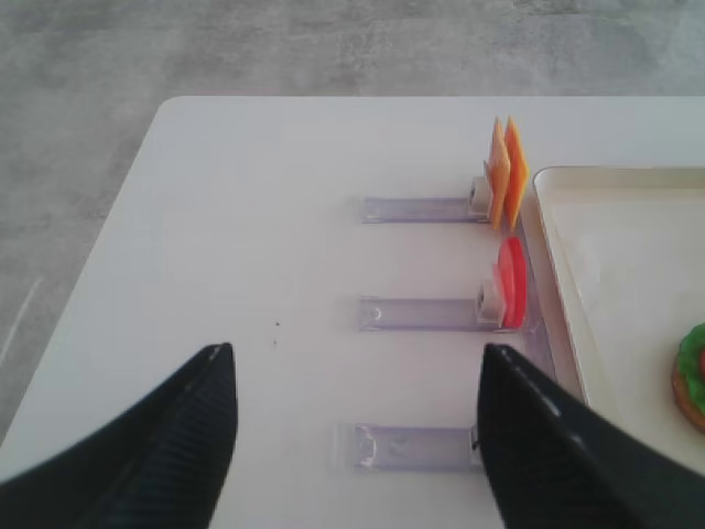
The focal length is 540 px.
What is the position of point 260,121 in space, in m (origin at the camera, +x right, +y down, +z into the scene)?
(-0.124, -0.157, 0.719)

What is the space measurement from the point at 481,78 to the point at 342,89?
55.3 centimetres

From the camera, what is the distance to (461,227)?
22.87 inches

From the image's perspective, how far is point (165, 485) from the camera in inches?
3.16

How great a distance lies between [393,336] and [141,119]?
193.0 cm

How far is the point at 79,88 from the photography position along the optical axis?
2.291 m

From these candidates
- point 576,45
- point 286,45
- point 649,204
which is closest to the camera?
point 649,204

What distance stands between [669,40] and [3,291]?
2588 mm

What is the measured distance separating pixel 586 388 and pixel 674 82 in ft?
6.580

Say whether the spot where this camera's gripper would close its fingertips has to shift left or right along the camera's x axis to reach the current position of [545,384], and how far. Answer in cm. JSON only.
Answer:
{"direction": "right", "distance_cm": 3.3}

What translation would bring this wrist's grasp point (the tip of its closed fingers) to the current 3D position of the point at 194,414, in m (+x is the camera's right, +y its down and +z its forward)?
(-0.028, 0.002, -0.028)

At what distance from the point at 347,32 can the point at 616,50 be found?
112.0cm

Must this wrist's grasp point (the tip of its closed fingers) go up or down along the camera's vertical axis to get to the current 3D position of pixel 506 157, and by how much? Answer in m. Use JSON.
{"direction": "up", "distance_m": 0.108}

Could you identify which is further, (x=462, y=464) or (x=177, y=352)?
(x=177, y=352)

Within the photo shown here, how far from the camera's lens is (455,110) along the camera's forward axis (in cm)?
71.2

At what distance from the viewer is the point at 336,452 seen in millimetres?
432

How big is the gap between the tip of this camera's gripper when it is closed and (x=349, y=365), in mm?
370

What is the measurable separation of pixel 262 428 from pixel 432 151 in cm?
38.1

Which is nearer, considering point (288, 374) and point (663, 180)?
point (288, 374)

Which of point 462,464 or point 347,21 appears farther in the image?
point 347,21

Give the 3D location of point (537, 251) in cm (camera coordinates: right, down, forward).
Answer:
(18.7, 1.2, 55.3)

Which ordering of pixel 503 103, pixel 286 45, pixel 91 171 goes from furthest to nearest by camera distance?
pixel 286 45, pixel 91 171, pixel 503 103

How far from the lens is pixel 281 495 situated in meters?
0.414

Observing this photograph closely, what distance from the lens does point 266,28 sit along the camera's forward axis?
98.20 inches

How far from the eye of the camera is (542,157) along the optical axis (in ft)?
2.116

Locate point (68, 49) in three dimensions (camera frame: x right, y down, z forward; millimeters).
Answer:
(-1310, -878, 2504)

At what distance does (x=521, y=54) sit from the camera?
221.9 cm
